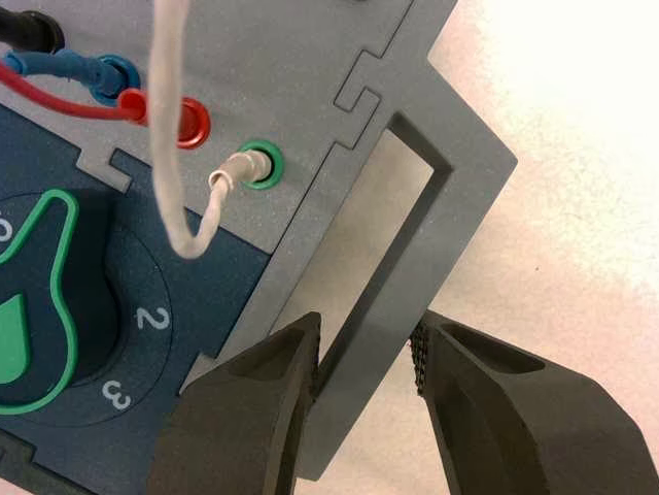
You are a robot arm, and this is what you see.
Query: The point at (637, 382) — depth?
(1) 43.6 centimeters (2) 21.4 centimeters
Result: 2
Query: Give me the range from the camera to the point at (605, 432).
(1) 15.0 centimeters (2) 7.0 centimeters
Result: 2
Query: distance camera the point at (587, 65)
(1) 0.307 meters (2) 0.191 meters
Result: 2
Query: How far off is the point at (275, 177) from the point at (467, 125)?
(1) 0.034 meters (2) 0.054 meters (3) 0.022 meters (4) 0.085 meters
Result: 2
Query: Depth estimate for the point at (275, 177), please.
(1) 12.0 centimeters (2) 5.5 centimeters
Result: 1
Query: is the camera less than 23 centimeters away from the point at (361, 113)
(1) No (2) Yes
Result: 2
